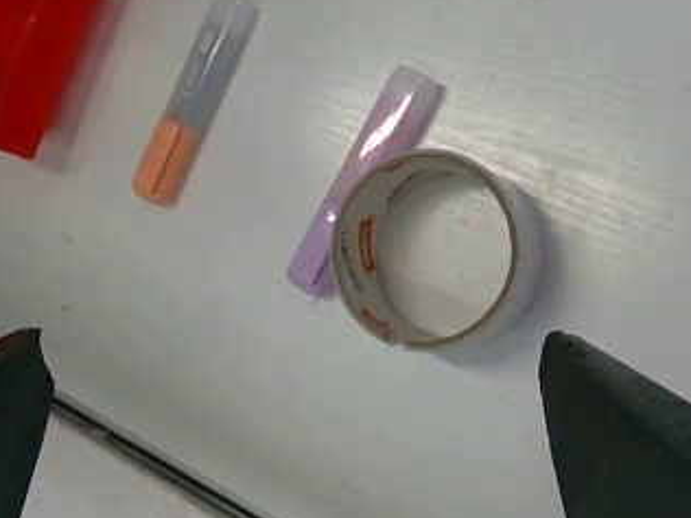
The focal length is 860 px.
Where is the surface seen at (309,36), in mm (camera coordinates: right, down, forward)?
(-19, -113, 435)

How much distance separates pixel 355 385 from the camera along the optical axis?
16.19 inches

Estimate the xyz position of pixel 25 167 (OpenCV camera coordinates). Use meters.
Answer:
(-0.193, -0.055, 0.510)

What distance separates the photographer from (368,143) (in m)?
0.41

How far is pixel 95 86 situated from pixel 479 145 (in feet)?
0.77

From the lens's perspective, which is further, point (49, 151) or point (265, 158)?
point (49, 151)

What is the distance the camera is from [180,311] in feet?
1.50

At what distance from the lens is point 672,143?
35.9 cm

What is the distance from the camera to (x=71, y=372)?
19.11 inches

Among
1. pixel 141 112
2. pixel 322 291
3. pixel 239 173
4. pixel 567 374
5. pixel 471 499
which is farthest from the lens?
pixel 141 112

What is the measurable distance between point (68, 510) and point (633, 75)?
368 millimetres

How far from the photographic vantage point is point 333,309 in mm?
419

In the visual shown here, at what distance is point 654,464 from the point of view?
98 millimetres

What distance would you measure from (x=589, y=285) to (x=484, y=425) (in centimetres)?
7.7

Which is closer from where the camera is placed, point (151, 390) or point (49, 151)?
point (151, 390)

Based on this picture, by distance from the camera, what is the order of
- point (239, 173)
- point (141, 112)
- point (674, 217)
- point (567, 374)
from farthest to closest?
point (141, 112), point (239, 173), point (674, 217), point (567, 374)

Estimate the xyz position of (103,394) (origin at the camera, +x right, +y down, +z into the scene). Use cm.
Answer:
(-13.4, 7.5, 47.5)

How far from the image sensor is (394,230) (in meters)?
0.41

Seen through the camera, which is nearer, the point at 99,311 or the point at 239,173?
the point at 239,173

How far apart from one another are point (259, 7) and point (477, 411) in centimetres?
23.4

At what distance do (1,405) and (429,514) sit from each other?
0.967 ft

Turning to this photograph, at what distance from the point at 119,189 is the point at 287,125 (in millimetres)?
110

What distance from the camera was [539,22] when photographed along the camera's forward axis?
0.39m
